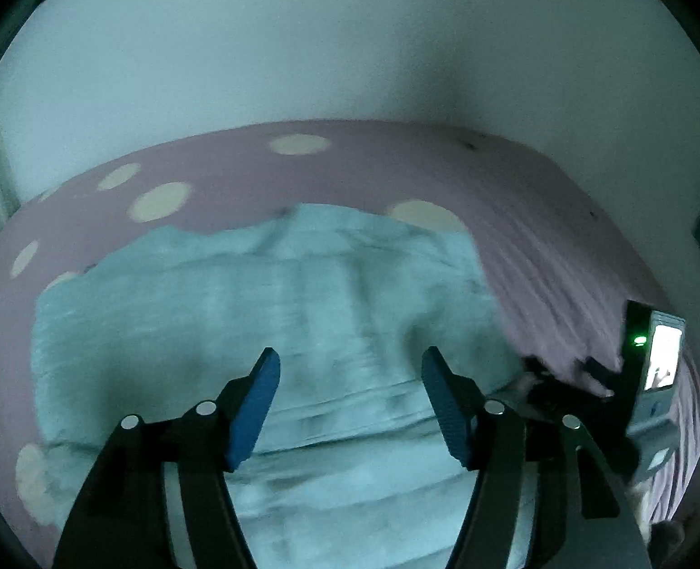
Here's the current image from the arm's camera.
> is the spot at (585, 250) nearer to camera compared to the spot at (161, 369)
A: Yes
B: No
B
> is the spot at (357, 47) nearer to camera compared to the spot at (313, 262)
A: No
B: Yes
A
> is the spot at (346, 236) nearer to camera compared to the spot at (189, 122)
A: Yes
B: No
A
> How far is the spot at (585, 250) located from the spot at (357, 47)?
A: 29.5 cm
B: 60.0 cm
B
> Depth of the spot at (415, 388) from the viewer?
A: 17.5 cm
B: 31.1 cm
A
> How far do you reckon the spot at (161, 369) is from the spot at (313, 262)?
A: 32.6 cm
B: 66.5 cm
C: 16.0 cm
C
